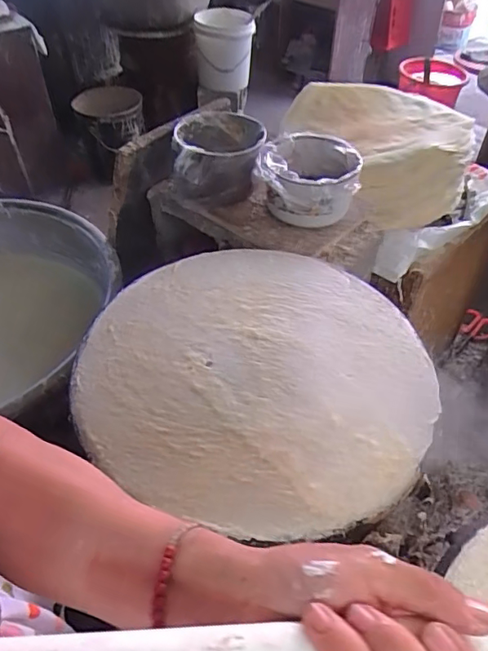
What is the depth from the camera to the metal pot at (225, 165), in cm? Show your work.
Edges: (218, 111), (218, 207)
Physical size parallel to the image plane ≈ 15.7 cm
Apparent size = 207 - 111 = 96 px
Focal length ≈ 520 px
Distance = focal length × physical size / apparent size = 520 × 15.7 / 96 = 85.0 cm
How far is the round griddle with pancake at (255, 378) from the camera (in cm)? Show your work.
Edges: (69, 401), (441, 401)
Physical size parallel to the image plane ≈ 40.7 cm
Apparent size = 441 - 69 = 372 px
Distance = focal length × physical size / apparent size = 520 × 40.7 / 372 = 56.9 cm
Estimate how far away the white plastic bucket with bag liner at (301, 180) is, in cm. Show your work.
Edges: (253, 171), (361, 170)
Physical size parallel to the image plane ≈ 17.0 cm
Apparent size = √((361 - 253)² + (171 - 170)²) = 108 px
Distance = focal length × physical size / apparent size = 520 × 17.0 / 108 = 81.9 cm
